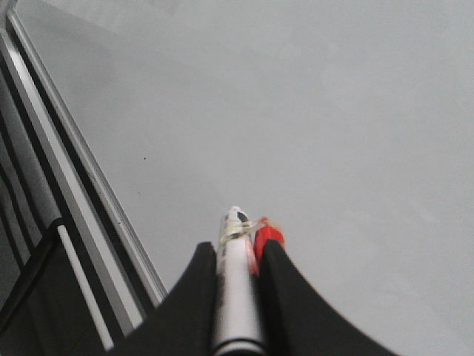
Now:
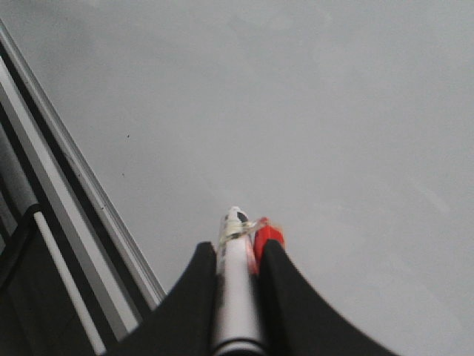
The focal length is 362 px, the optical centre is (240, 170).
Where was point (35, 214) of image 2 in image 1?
[59, 227]
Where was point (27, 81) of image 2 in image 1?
[56, 105]
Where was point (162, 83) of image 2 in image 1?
[176, 110]
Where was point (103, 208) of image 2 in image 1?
[120, 222]
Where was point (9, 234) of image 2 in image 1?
[35, 245]
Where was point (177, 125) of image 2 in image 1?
[189, 148]
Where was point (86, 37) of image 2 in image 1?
[110, 66]
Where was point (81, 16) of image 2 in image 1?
[106, 47]
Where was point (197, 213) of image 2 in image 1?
[205, 230]
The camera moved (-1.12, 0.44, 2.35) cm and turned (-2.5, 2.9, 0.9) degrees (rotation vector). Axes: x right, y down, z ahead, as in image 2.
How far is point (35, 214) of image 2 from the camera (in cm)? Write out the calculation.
Same point in image 1: (59, 227)
Lens distortion: small
Corrected for the turn = (59, 227) rotated by (2.5, -2.9, -0.9) degrees = (38, 215)
Parallax in x = 38 - 35 = 3 px, too small to triangulate
Estimated depth: about 43.5 cm
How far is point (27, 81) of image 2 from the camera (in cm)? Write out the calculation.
Same point in image 1: (56, 105)
Lens distortion: small
Corrected for the turn = (56, 105) rotated by (2.5, -2.9, -0.9) degrees = (29, 90)
Parallax in y = 90 - 81 = 9 px, too small to triangulate
Estimated depth: about 45.3 cm
